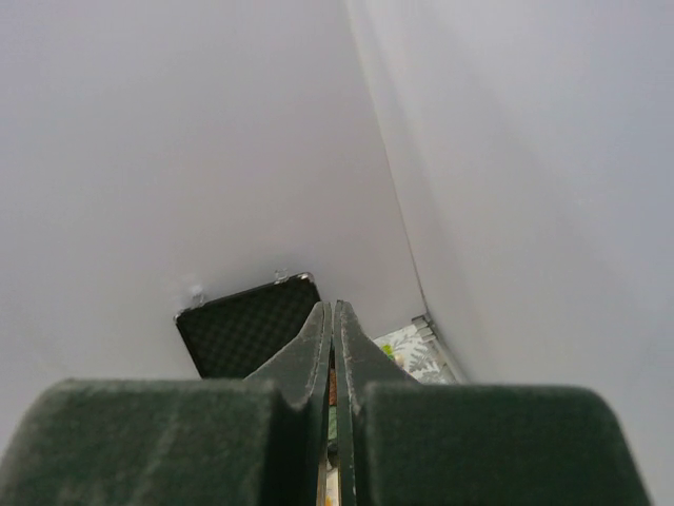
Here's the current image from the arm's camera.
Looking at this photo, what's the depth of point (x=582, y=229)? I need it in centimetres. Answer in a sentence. It's 29.1 cm away.
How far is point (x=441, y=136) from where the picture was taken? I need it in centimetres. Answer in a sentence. I'd estimate 48.8 cm.
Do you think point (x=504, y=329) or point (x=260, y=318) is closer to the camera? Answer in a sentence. Point (x=504, y=329) is closest.
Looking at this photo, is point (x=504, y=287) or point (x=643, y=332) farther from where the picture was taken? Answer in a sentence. Point (x=504, y=287) is deeper.
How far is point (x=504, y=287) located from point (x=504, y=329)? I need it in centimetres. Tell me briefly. 7.6 cm or so.
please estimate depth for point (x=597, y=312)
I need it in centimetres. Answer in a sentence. That's 31.0 cm.
